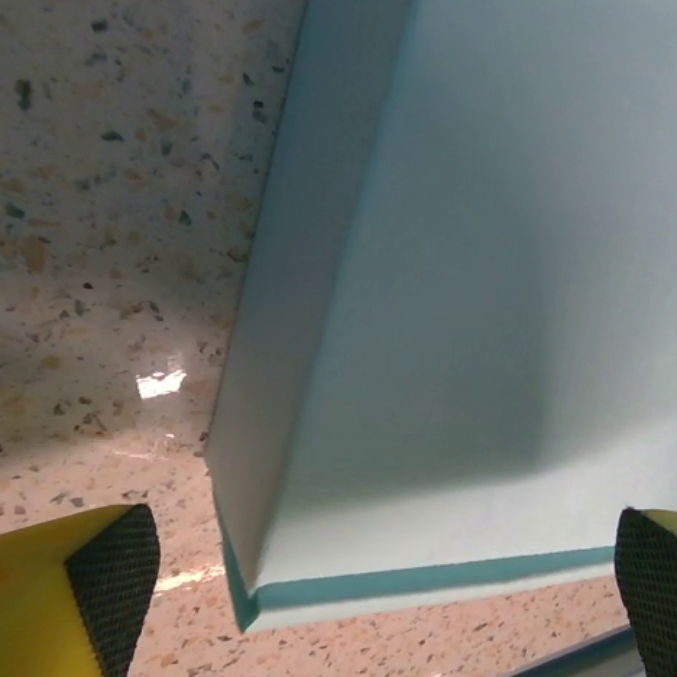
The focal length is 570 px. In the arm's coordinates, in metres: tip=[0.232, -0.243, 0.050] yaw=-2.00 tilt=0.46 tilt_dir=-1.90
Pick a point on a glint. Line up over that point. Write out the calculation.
Glint: at (158, 384)
Where the gripper would land: (386, 536)
Offset right in the image ≈ -0.029 m
Offset up in the image ≈ 0.015 m
Image right, in the arm's axes = (cos(yaw), sin(yaw)) = (cos(-2.00), sin(-2.00)) = (-0.416, -0.909)
Image up, in the arm's axes = (-sin(yaw), cos(yaw)) = (0.909, -0.416)
Move = offset right * image right + offset up * image up = -0.029 * (-0.416, -0.909) + 0.015 * (0.909, -0.416) = (0.026, 0.020) m
Goal = tip + move = (0.232, -0.243) + (0.026, 0.020) = (0.258, -0.223) m
Distance to move = sqrt(0.026^2 + 0.020^2) = 0.033 m
Already lined up (within 0.02 m)? 0.033 >= 0.02, so no
